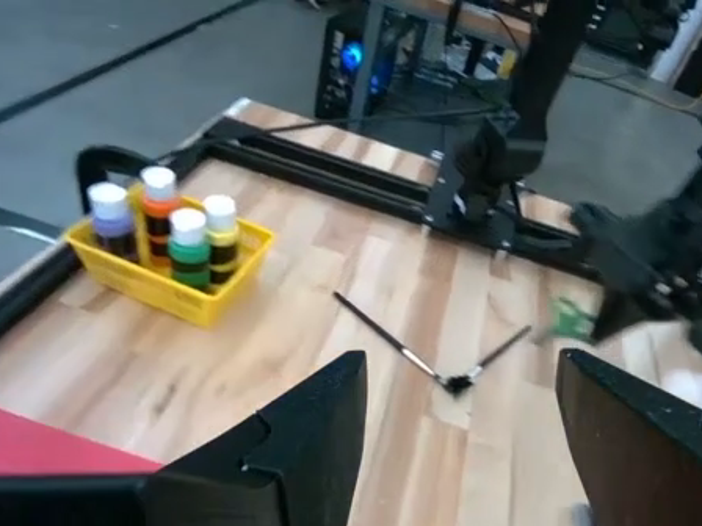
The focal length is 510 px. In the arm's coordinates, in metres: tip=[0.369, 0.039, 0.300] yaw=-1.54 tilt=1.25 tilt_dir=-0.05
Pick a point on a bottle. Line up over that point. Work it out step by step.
Bottle: at (113, 224)
Where the gripper would land: below the picture
Gap right in the picture ≈ -0.242 m
Gap up in the picture ≈ 0.304 m
Picture right, in the arm's axes = (cos(yaw), sin(yaw)) = (cos(-1.54), sin(-1.54)) = (0.031, -1.000)
Picture up, in the arm's axes = (-sin(yaw), cos(yaw)) = (1.000, 0.031)
Move = gap right · picture right + gap up · picture up = -0.242 · (0.031, -1.000) + 0.304 · (1.000, 0.031) = (0.296, 0.251) m
New position = tip + move = (0.369, 0.039) + (0.296, 0.251) = (0.665, 0.290) m
Length of the move = √(0.296² + 0.251²) = 0.388 m
Lined up already (within 0.02 m)? 0.388 ≥ 0.02, so no
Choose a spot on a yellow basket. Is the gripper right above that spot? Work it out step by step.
Yellow basket: at (144, 282)
Where the gripper would land: below the picture
Gap right in the picture ≈ -0.209 m
Gap up in the picture ≈ 0.282 m
Picture right, in the arm's axes = (cos(yaw), sin(yaw)) = (cos(-1.54), sin(-1.54)) = (0.031, -1.000)
Picture up, in the arm's axes = (-sin(yaw), cos(yaw)) = (1.000, 0.031)
Move = gap right · picture right + gap up · picture up = -0.209 · (0.031, -1.000) + 0.282 · (1.000, 0.031) = (0.276, 0.218) m
New position = tip + move = (0.369, 0.039) + (0.276, 0.218) = (0.645, 0.257) m
Length of the move = √(0.276² + 0.218²) = 0.352 m
Lined up (within 0.02 m)? 0.352 ≥ 0.02, so no
